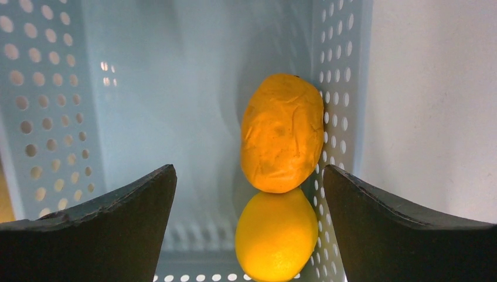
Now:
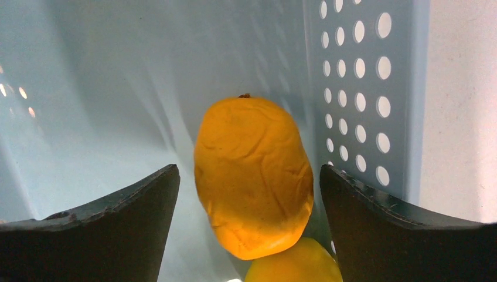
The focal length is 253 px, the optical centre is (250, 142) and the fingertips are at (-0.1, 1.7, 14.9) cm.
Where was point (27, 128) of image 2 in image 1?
[112, 91]
